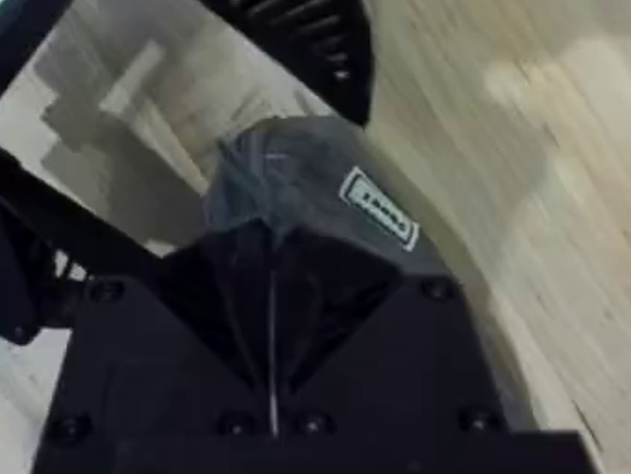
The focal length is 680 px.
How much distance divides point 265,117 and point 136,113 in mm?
61

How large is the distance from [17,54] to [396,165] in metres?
0.184

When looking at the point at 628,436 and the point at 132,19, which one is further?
the point at 628,436

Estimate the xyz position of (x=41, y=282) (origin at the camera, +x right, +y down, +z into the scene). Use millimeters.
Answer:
(-90, 15, 218)

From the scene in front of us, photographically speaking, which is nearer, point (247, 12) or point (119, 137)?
point (247, 12)

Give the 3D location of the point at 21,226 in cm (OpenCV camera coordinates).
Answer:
(-9.2, -0.3, 20.6)

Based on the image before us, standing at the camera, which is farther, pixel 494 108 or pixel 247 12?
pixel 494 108

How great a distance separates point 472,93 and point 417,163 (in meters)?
0.039

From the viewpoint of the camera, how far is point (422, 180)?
1.019ft

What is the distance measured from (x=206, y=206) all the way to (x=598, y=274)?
0.180 metres

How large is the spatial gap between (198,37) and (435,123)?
112 millimetres

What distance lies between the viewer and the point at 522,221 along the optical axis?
314 mm

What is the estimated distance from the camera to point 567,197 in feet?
1.017

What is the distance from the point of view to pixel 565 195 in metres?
0.310

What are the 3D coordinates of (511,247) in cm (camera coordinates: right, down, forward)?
(8.9, 0.4, 31.8)

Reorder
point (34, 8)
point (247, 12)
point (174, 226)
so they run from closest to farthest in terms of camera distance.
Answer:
point (34, 8) → point (247, 12) → point (174, 226)

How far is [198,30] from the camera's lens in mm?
295

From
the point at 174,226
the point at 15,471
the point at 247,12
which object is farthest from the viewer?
the point at 15,471

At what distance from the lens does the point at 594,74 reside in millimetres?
294

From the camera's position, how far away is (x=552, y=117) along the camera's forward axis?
11.82 inches

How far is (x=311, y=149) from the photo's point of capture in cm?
27.0

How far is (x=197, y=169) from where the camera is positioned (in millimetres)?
314

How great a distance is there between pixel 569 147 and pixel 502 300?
0.250 feet
